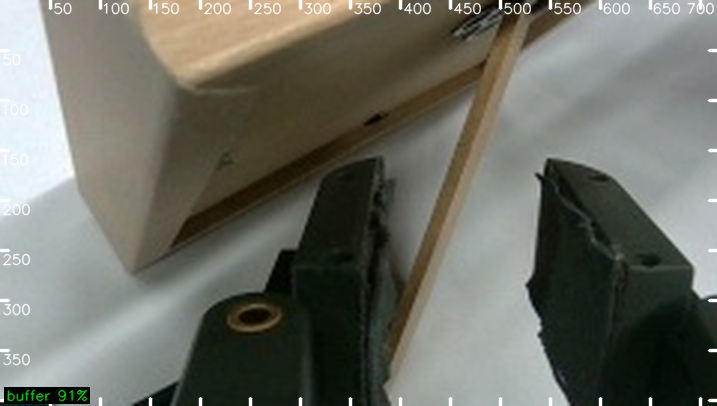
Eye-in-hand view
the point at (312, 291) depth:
7.4 centimetres
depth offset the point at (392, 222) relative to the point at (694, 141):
-2.7 centimetres
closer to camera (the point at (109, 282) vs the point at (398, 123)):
the point at (109, 282)
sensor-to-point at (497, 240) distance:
17.0 centimetres
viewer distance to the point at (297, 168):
17.0 centimetres
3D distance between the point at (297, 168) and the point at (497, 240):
5.6 centimetres
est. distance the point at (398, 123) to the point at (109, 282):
8.7 centimetres
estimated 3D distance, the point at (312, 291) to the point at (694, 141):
16.8 centimetres
